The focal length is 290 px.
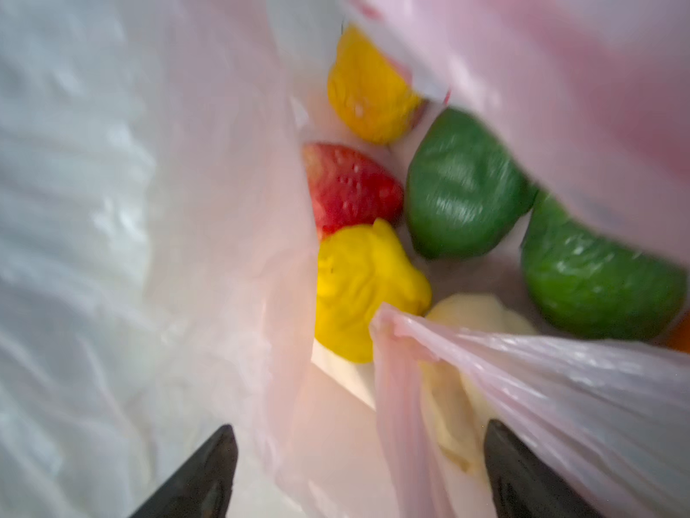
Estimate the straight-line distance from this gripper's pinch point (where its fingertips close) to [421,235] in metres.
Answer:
0.092

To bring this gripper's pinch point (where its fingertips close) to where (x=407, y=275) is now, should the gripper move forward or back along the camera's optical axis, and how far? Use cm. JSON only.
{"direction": "forward", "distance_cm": 4.7}

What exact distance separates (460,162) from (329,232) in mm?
75

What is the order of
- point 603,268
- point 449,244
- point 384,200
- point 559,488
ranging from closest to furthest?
point 559,488
point 603,268
point 449,244
point 384,200

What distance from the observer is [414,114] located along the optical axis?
17.6cm

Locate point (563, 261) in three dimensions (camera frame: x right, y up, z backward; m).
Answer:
(0.090, -0.001, -0.116)

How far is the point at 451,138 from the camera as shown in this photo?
13.2 centimetres

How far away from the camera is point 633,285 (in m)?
0.106

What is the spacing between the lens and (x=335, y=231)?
157 mm

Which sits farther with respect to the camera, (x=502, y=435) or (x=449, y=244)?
(x=449, y=244)

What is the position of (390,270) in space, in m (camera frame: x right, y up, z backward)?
(0.022, -0.006, -0.138)

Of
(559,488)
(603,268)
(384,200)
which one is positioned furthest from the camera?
(384,200)

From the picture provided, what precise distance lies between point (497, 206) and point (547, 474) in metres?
0.095

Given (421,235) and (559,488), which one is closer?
(559,488)

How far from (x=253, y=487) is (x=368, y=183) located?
0.668ft

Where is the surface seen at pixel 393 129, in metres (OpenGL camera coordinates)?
(0.031, 0.075, -0.183)

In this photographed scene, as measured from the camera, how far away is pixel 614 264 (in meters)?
0.108

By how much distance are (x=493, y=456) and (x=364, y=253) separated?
0.088m

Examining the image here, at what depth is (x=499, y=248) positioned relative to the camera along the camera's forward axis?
0.158 m

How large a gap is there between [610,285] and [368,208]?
11.3 centimetres

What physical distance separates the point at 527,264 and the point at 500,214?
25 mm

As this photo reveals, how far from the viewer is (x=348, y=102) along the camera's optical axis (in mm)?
176

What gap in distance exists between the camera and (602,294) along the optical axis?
0.362 feet

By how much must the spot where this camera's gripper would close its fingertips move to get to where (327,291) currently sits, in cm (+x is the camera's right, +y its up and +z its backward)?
(-1.1, 3.9, -4.5)

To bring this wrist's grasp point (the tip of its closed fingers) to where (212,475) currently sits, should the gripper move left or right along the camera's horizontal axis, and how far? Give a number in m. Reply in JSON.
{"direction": "left", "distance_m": 0.038}

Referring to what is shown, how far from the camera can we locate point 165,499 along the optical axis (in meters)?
0.065
